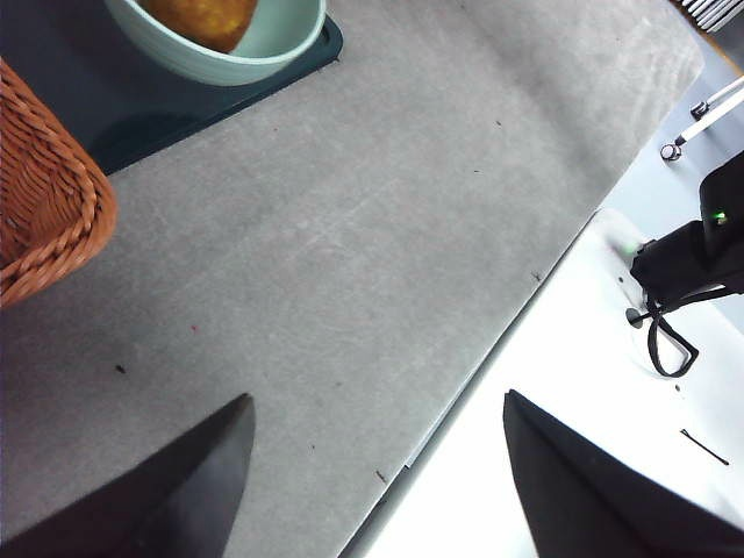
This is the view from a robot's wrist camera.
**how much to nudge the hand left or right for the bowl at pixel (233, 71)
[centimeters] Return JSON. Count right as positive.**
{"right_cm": -8.2}

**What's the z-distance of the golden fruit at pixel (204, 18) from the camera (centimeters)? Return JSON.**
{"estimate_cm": 30.4}

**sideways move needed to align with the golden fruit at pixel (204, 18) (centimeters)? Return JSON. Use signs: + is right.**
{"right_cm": -10.2}

